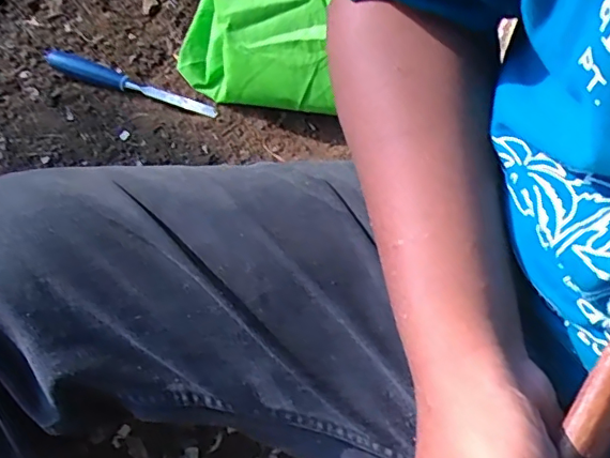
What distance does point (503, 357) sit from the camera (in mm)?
241

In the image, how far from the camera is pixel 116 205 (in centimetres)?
37.6

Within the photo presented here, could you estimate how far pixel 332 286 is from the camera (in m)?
0.36

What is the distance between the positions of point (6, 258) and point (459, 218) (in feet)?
0.90

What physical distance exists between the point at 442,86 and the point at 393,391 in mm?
180

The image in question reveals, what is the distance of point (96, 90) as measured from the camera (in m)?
0.74

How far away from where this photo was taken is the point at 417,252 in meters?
0.26

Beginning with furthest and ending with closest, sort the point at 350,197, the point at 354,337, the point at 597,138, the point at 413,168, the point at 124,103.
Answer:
1. the point at 124,103
2. the point at 350,197
3. the point at 354,337
4. the point at 413,168
5. the point at 597,138

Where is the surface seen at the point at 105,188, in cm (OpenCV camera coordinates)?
(-12.8, -2.6, 38.5)

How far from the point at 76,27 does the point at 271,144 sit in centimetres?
35.4

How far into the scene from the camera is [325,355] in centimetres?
36.2

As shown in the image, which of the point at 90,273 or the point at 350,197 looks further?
the point at 350,197

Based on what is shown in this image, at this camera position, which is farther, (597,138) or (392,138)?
(392,138)

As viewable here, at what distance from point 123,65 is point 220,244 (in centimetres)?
47.9

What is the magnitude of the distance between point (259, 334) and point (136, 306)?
7.8cm

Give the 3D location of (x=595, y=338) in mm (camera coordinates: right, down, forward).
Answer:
(123, 46, 254)

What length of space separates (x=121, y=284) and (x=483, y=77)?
23.7 centimetres

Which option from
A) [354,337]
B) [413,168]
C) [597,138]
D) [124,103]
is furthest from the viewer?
[124,103]

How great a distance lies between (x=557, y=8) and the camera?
224 millimetres

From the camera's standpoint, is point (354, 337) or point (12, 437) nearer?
point (354, 337)

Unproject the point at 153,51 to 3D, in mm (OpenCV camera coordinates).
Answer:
(-192, -224, 761)

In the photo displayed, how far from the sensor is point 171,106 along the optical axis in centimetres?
71.4

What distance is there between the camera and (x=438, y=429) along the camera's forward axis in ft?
0.75
